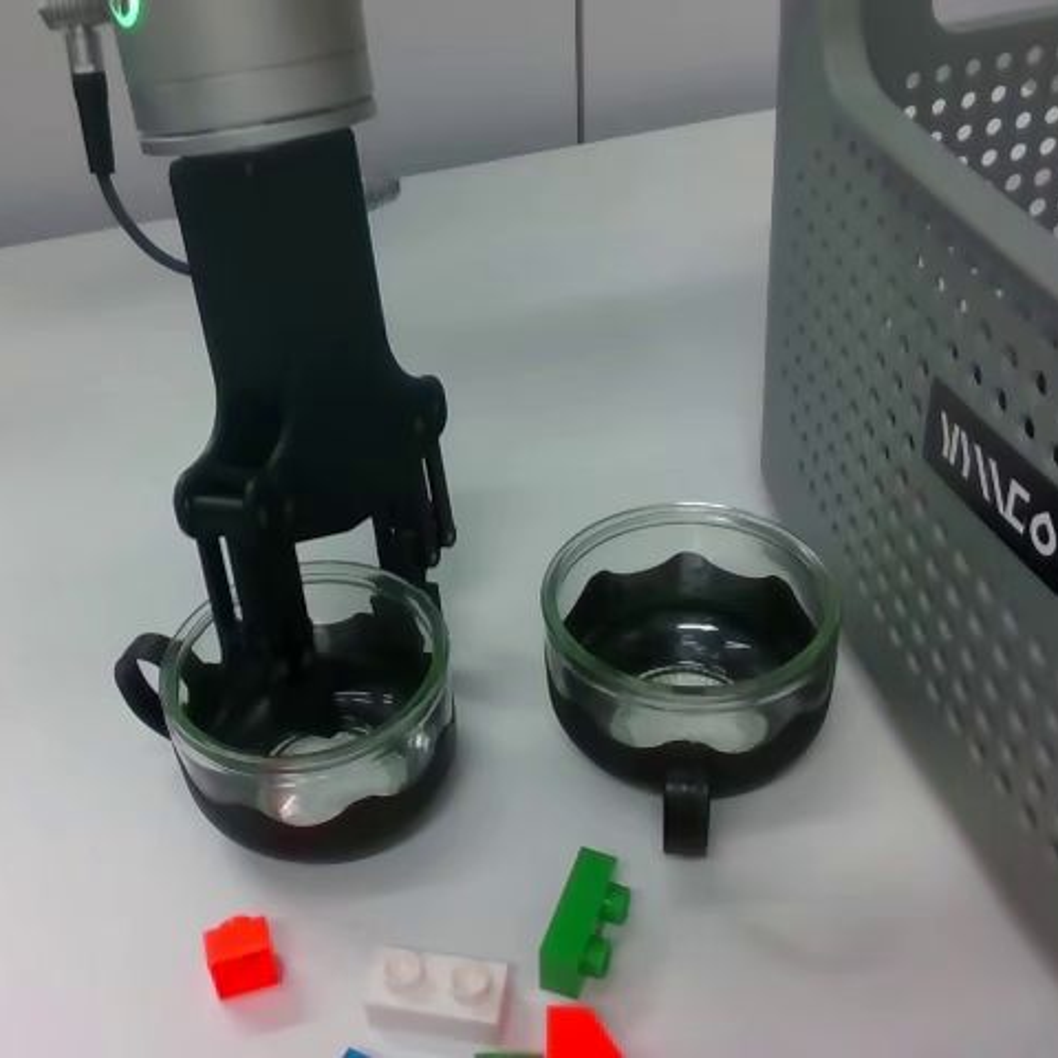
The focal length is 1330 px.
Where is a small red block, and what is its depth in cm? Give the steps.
Location: (243, 964)
Edges: (230, 919), (252, 990)
Span in pixels = sqrt((252 - 230)^2 + (990 - 919)^2) = 74 px
Real span: about 1.8 cm
Depth = focal length * real span / span in pixels = 1330 * 1.8 / 74 = 32.4 cm
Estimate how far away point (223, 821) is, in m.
0.342
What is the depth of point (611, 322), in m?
0.537
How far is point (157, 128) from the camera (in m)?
0.298
